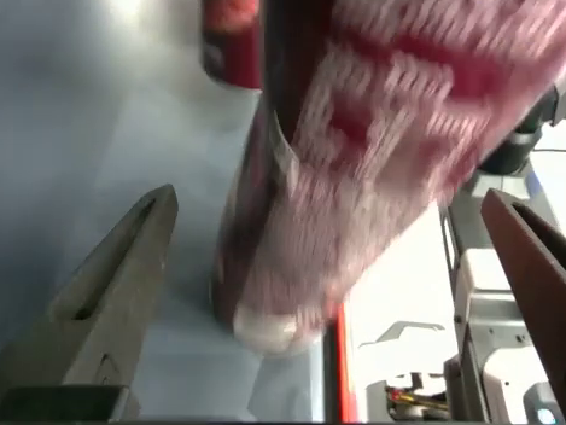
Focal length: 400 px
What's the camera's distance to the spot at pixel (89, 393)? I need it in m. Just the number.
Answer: 0.065
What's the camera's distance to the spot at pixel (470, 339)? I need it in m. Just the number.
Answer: 0.431
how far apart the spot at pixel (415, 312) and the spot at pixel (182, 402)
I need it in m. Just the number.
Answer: 0.975
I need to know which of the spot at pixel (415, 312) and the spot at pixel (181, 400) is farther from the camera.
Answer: spot at pixel (415, 312)
